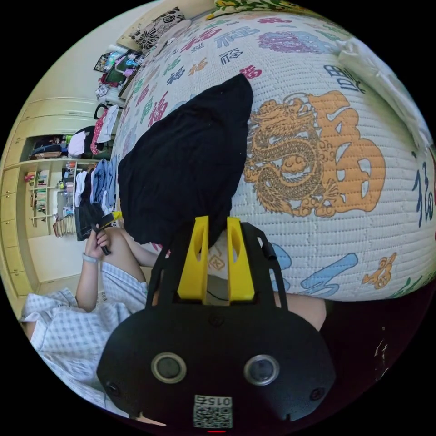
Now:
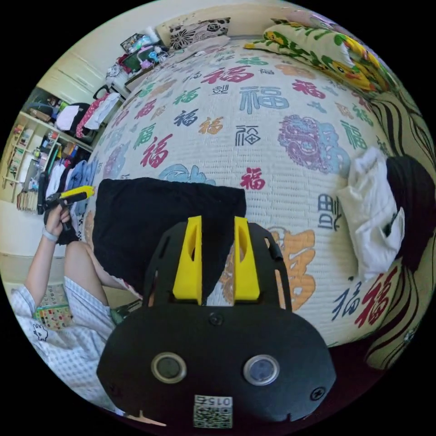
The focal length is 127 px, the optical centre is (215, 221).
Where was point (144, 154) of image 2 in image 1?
[149, 119]
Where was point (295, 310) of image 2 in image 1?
[375, 203]
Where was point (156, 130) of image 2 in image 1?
[155, 98]
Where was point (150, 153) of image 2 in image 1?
[154, 114]
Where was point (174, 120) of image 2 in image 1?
[167, 82]
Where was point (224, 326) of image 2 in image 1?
on the gripper
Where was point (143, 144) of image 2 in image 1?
[147, 114]
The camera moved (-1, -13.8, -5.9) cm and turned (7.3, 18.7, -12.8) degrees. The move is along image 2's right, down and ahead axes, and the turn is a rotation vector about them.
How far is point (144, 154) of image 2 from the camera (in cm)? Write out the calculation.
In image 1: (149, 119)
Lens distortion: too large to triangulate
Depth ≈ 33.1 cm
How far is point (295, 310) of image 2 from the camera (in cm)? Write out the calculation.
In image 1: (375, 203)
Lens distortion: too large to triangulate
Depth ≈ 17.4 cm
